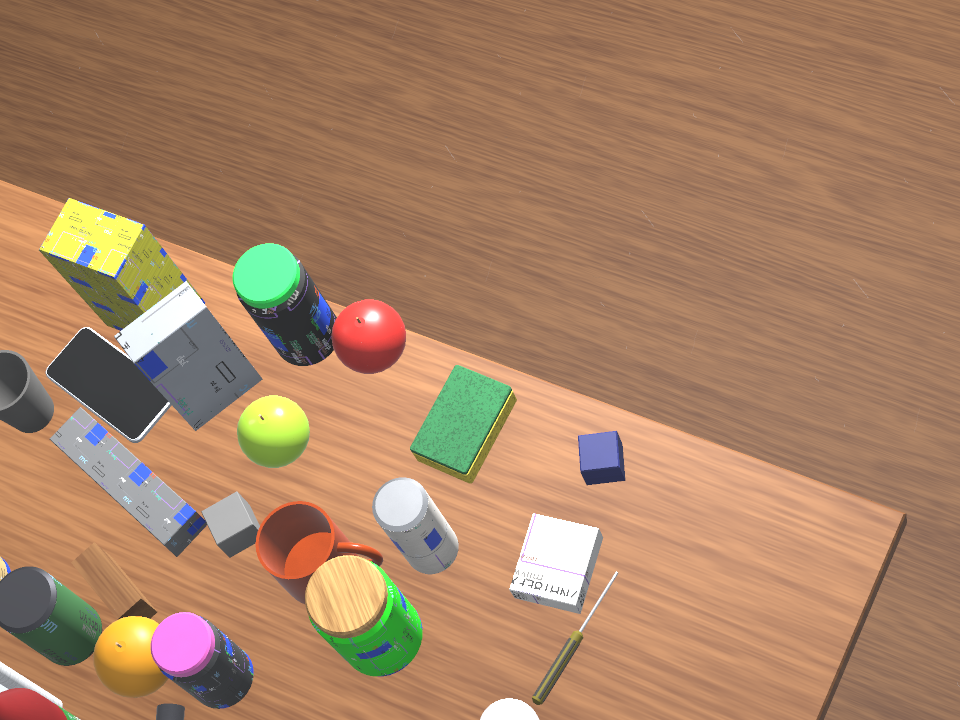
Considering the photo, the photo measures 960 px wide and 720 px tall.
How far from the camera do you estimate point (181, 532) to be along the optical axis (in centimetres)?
201.7

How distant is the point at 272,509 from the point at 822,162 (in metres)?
1.357

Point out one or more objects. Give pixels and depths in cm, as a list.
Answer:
- phone (108, 384): 213.0 cm
- screwdriver (564, 656): 189.9 cm

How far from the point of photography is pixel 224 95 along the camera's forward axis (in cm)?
338.1

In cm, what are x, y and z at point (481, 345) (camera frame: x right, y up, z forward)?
(0.2, 2.2, 308.9)

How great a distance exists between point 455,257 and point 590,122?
12.06 inches

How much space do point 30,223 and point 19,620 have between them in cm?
52.1

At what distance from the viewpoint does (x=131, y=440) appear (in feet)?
6.882

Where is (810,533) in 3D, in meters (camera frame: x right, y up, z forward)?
(0.310, -0.163, 1.908)

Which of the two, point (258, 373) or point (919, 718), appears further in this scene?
point (919, 718)

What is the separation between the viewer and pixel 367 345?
2019 mm

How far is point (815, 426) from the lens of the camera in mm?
2920

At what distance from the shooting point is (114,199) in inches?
131.64

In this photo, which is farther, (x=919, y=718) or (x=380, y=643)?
(x=919, y=718)

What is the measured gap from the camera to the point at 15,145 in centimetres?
343.2

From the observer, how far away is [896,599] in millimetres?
2793

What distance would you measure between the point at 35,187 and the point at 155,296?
141.1 cm

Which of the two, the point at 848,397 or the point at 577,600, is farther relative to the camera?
the point at 848,397
